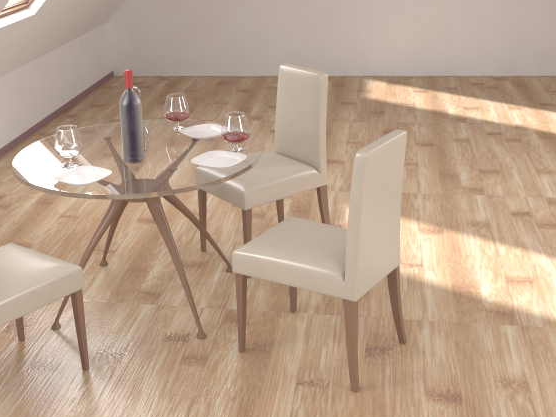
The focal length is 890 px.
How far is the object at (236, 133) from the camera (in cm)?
420.2
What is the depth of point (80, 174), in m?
3.92
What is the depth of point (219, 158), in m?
4.04
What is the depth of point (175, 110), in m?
4.55
